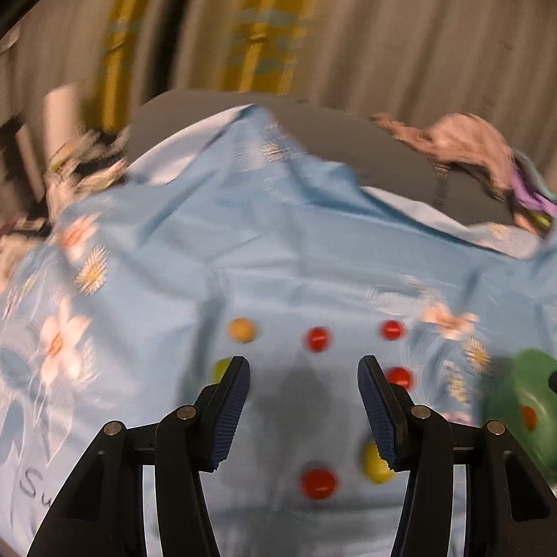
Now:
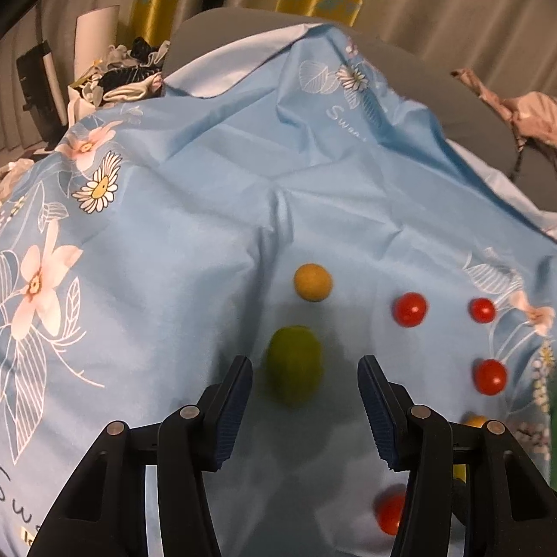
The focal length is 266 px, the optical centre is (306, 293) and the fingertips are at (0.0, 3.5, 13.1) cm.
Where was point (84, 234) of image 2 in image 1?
[89, 308]
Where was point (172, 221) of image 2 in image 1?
[147, 297]
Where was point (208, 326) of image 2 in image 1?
[175, 366]
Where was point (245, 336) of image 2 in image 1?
[197, 371]
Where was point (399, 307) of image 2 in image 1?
[307, 339]
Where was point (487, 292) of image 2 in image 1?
[395, 314]
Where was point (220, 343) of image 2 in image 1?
[183, 377]
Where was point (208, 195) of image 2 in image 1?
[170, 275]
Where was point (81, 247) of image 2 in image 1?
[90, 316]
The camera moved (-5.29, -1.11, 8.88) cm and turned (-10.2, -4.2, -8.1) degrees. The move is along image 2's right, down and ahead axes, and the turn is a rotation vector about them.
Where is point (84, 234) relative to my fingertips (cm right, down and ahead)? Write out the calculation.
Same point in image 1: (89, 308)
Lens distortion: too large to triangulate
Estimated depth ≈ 14.7 cm
Right of the camera ≈ -17.0 cm
Down from the camera ≈ -4.6 cm
Offset = (right, down, depth) - fingertips = (-17.0, -4.6, 14.7) - (0.0, 3.5, 13.1) = (-17.0, -8.1, 1.6) cm
Between the fingers? no
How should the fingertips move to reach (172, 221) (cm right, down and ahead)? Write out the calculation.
Same point in image 1: (147, 297)
Lens distortion: too large to triangulate
Estimated depth ≈ 16.0 cm
Right of the camera ≈ -9.1 cm
Down from the camera ≈ -4.9 cm
Offset = (right, down, depth) - fingertips = (-9.1, -4.9, 16.0) - (0.0, 3.5, 13.1) = (-9.1, -8.4, 2.9) cm
Between the fingers? no
